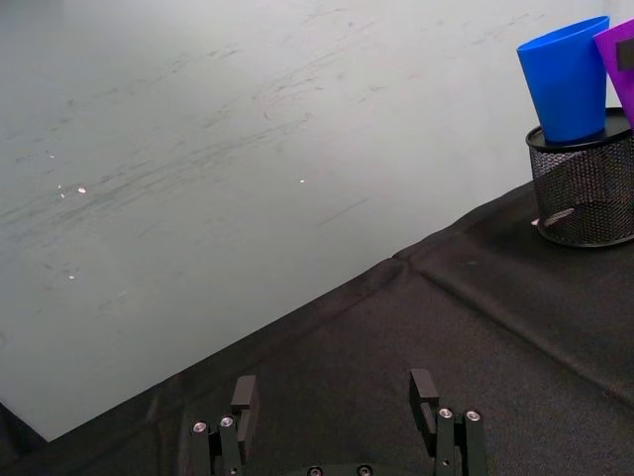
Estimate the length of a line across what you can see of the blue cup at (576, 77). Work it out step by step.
Actual size ≈ 9.1 cm
Endpoints: (561, 29), (594, 133)
Size in pixels = √((594 - 561)² + (133 - 29)²) = 109 px
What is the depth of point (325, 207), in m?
0.74
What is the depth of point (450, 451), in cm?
13.1
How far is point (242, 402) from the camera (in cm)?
15.6
